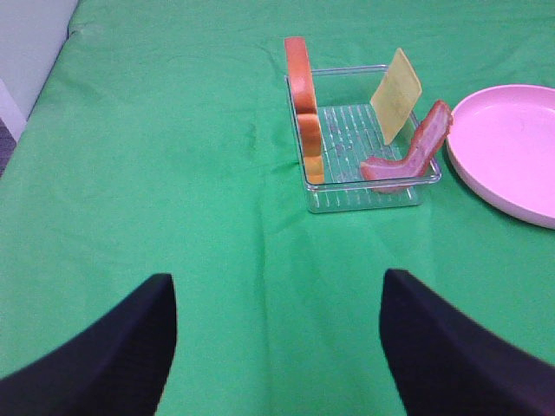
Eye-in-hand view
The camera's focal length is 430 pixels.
[INFO] the green cloth near column 153, row 165 side relative to gripper (left/right): left
[INFO] the green cloth near column 153, row 165 along-axis offset from the gripper tips (m): 0.371
